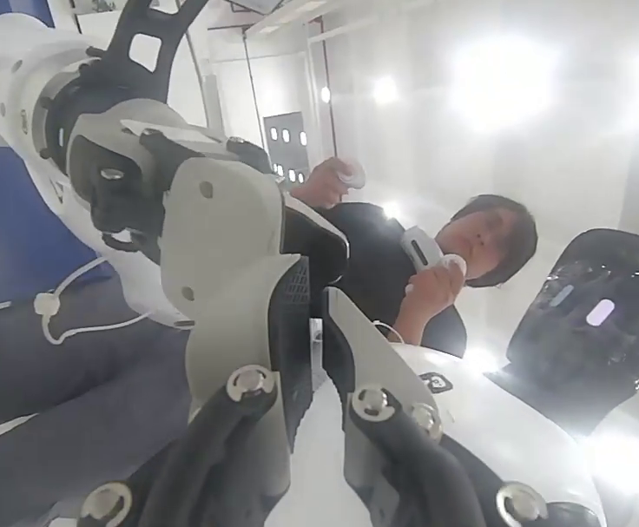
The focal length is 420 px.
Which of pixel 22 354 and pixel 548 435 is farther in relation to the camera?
pixel 22 354

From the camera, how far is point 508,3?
5.13 m

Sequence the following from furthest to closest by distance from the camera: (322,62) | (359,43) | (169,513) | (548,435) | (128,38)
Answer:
(322,62) > (359,43) > (548,435) > (128,38) > (169,513)

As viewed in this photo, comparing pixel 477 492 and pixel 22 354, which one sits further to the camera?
pixel 22 354

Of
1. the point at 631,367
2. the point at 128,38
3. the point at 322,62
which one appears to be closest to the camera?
the point at 128,38

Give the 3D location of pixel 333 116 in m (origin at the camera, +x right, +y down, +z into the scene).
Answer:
(0.281, -2.878, 8.419)

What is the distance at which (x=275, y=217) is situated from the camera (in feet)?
0.47

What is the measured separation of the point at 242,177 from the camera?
14.6 centimetres

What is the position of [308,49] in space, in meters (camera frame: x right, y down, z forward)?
(-0.203, -3.959, 7.984)

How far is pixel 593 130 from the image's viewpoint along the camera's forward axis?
4732mm

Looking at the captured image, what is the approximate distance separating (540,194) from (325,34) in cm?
482.1

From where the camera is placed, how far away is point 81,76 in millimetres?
206

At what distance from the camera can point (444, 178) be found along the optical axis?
259.80 inches

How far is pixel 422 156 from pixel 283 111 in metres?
2.89

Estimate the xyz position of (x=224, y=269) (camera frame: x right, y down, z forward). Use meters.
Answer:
(-0.035, 0.002, 0.152)

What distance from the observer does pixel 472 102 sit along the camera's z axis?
19.309 feet

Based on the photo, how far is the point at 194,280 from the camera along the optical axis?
16.1 centimetres

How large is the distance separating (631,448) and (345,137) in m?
6.75

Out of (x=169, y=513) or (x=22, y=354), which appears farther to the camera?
(x=22, y=354)

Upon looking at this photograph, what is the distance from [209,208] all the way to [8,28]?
0.632 feet

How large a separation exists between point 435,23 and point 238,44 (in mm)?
3393

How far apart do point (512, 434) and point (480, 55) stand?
6284 mm

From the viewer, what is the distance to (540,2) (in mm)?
4844
